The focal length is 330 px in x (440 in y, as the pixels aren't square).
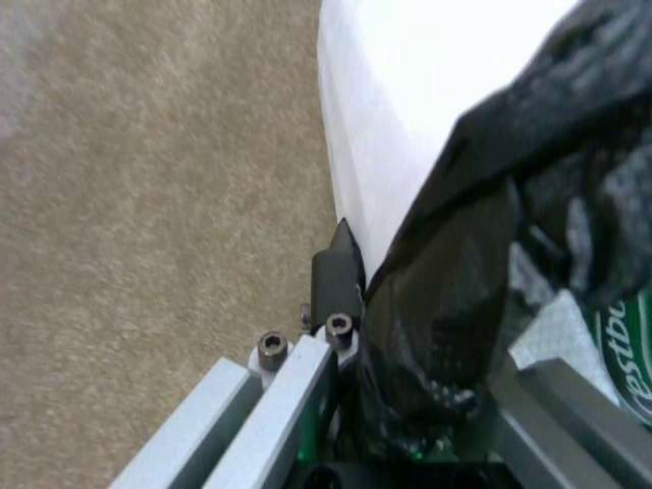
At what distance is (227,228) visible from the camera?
322 millimetres

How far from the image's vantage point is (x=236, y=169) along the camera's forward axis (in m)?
0.332

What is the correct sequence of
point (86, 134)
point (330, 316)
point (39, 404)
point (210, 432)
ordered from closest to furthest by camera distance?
point (210, 432), point (330, 316), point (39, 404), point (86, 134)

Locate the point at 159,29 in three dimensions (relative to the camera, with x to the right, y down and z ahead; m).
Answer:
(-0.157, -0.152, 0.315)

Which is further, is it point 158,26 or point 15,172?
point 158,26

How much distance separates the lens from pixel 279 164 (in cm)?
35.2

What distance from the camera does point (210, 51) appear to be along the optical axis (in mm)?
334

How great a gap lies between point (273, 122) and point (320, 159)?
2.32 inches

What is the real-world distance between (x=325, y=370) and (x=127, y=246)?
26.5cm

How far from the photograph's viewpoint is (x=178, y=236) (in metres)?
0.302

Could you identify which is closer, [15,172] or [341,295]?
[341,295]

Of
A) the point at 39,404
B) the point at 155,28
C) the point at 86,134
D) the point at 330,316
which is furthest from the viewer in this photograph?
the point at 155,28

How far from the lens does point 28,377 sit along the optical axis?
9.82 inches

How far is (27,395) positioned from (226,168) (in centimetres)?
20.6

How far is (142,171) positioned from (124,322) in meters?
0.100

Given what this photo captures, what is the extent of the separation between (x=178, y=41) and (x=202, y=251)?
0.156 m

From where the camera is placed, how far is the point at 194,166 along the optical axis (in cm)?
31.5

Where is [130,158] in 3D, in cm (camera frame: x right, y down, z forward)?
(-17.2, -5.5, 29.3)

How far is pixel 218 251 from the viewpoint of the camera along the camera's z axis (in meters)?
0.316

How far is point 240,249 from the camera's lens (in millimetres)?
325

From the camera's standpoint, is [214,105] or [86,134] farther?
[214,105]

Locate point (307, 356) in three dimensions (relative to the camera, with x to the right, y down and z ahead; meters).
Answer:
(-0.004, 0.021, 0.082)
